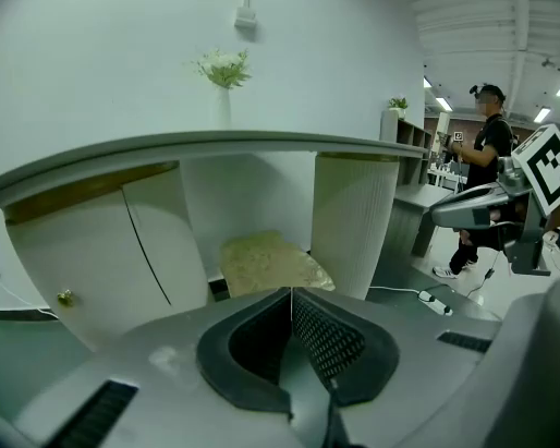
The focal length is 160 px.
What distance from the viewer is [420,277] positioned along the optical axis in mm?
817

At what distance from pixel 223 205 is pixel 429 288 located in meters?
1.217

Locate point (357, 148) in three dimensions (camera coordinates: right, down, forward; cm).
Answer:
(13.3, -12.7, 24.5)

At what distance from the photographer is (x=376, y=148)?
26.3 cm

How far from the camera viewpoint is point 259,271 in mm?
427

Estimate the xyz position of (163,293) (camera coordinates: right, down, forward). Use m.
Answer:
(-0.204, 0.126, 0.250)

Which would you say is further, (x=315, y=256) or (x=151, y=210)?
(x=315, y=256)

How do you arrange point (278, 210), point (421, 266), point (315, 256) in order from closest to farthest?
point (315, 256)
point (278, 210)
point (421, 266)

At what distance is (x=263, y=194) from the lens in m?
0.784

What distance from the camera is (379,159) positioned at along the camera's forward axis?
361mm

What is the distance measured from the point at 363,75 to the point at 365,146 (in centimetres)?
95.7

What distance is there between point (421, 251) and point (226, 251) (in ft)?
6.227

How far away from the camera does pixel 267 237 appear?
59.8cm

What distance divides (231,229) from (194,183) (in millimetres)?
275

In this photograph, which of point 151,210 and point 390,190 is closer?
point 151,210

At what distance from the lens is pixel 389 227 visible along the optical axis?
3.754 feet

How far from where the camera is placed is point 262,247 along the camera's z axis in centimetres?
52.8

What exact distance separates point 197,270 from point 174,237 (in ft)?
0.436

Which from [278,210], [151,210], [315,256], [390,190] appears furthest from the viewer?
[278,210]

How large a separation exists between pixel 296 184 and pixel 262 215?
0.244 meters

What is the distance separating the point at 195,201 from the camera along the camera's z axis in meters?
0.653

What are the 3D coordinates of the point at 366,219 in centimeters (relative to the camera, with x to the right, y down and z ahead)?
(25.3, -1.0, 44.5)

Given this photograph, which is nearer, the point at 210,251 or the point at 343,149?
the point at 343,149
